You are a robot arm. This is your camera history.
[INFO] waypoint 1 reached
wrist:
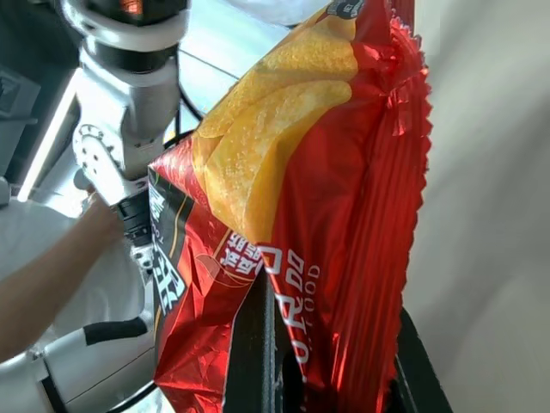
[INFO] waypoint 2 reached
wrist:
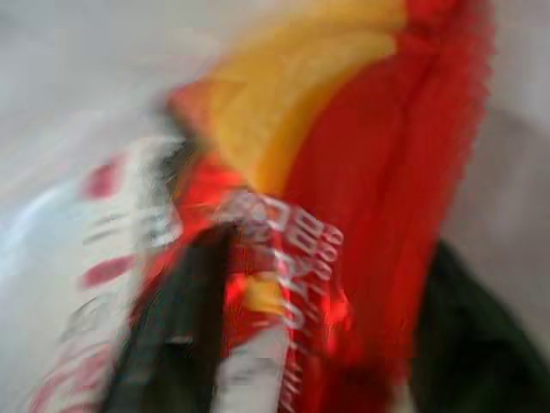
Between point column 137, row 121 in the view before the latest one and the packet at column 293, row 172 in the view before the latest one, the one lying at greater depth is point column 137, row 121 in the view before the latest one.
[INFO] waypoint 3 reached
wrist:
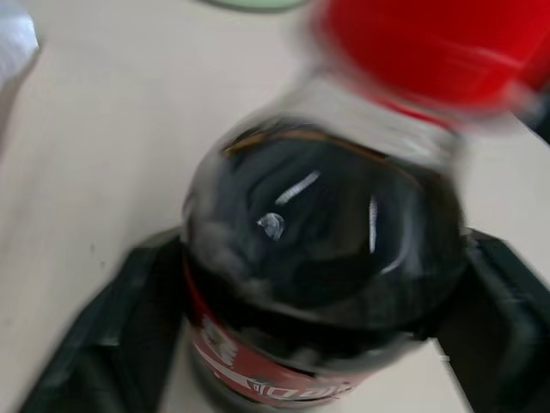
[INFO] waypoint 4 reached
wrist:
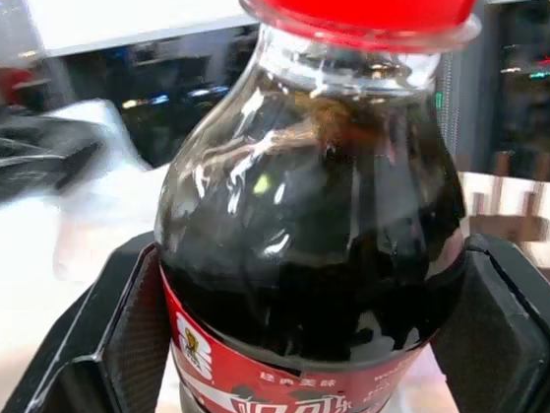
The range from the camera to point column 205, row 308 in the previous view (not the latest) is 6.9 cm.
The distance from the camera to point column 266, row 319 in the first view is 6.2 cm.
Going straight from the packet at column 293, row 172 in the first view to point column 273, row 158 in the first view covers 0.5 cm.
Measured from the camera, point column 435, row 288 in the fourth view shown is 6.8 cm away.
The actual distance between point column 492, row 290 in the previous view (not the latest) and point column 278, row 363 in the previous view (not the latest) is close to 4.3 cm.
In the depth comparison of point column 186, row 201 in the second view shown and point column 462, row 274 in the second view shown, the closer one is point column 462, row 274 in the second view shown.
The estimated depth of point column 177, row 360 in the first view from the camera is 10.6 cm.
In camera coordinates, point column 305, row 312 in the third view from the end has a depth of 8.1 cm.
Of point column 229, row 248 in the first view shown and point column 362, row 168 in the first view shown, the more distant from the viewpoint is point column 229, row 248 in the first view shown.
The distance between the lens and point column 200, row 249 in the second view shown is 8.3 cm.
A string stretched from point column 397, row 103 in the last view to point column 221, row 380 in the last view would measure 5.6 cm.
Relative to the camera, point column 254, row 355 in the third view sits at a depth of 6.6 cm.
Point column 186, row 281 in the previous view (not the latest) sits 7.5 cm from the camera.
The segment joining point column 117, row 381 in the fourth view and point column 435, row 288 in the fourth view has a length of 5.5 cm.
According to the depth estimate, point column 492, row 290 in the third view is 6.3 cm from the camera.
